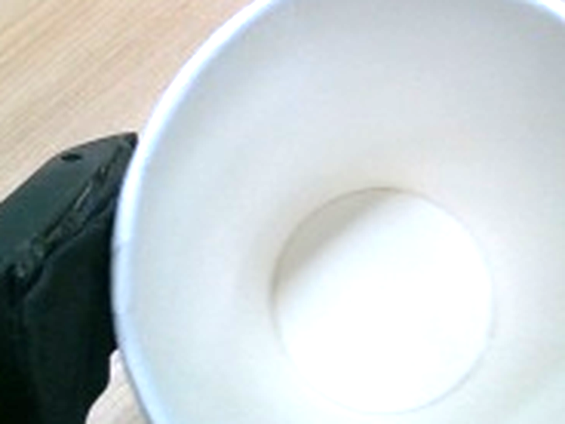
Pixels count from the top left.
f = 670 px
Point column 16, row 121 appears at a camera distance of 7in.
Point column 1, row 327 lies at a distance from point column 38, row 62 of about 5in.
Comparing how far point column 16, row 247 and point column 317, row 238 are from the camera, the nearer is point column 16, row 247.
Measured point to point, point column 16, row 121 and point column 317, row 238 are 3in apart.
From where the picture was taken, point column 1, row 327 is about 3in away.
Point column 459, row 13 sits 3in from the camera.
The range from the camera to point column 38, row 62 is 7in.
